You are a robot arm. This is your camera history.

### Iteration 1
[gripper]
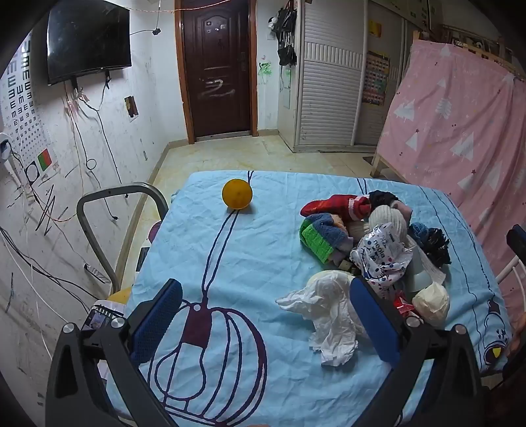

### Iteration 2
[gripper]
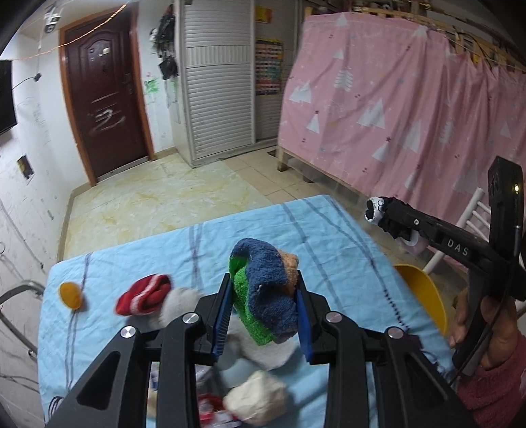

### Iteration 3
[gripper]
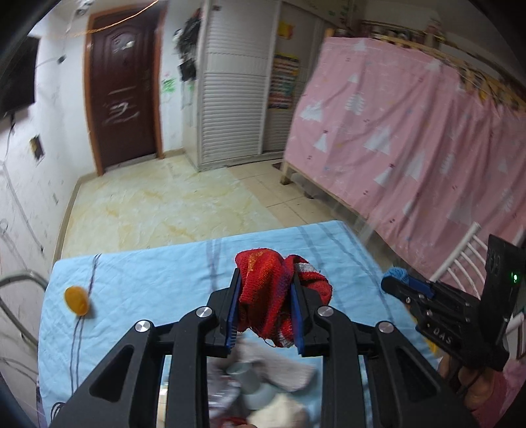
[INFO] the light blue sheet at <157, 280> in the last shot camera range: 0.8 ft
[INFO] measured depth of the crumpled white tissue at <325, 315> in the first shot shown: 0.5 ft
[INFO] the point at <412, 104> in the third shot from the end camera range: 3.6 ft
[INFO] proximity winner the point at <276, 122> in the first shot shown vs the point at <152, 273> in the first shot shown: the point at <152, 273> in the first shot shown
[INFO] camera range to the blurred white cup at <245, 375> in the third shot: 0.5 ft
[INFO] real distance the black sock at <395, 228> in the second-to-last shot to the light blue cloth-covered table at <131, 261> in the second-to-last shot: 1.2 ft
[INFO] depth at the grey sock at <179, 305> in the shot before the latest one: 0.6 ft
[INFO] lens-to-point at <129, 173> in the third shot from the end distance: 4.1 ft
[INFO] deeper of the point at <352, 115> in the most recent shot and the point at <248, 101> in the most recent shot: the point at <248, 101> in the most recent shot
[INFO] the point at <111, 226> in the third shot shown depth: 4.2 ft
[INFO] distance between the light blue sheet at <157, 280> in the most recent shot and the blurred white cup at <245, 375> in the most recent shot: 0.6 ft
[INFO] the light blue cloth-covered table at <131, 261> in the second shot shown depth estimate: 0.9 ft
